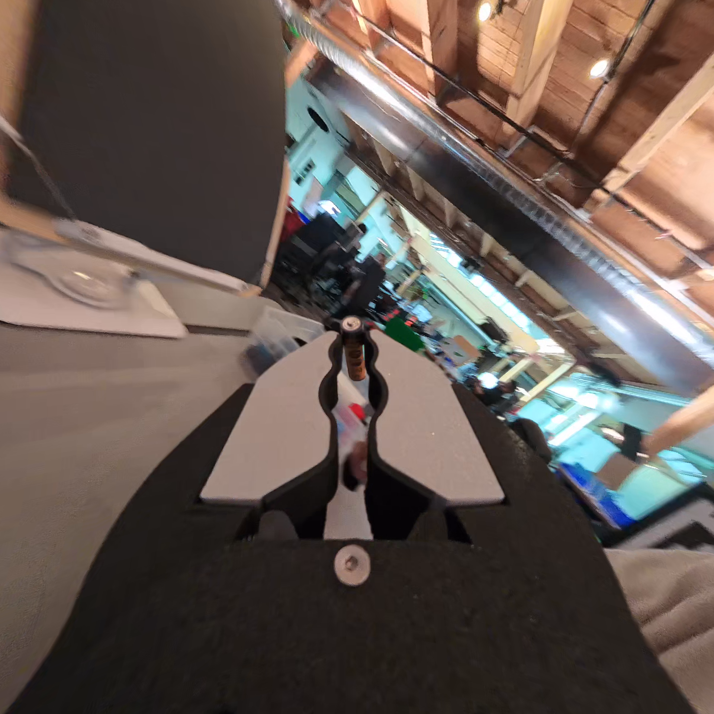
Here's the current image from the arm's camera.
(1) From the camera, how far is the point at column 306, row 2? [m] Digits only.
Solution: 4.49
(2) Given 1.4 meters, is the point at column 621, row 287 nearer the camera than that?
Solution: no
(3) Work out how far the point at column 592, row 369 is from the camera's viewpoint. [m] Digits only.
Solution: 3.41
(4) Is the point at column 631, row 186 in front of the point at column 215, row 514, as seen from the camera?
Solution: no
(5) Is the point at column 179, row 193 nearer the camera than the point at column 708, row 118, or is it the reverse?
Solution: point at column 179, row 193
(6) Estimate, in the real 3D scene, the distance from the point at column 179, row 193 to the point at column 708, row 118. [m] Digits only.
Solution: 3.79
(7) What's the distance between the point at column 621, row 287 and the point at column 631, row 186? [m] Digits only.
Solution: 1.05
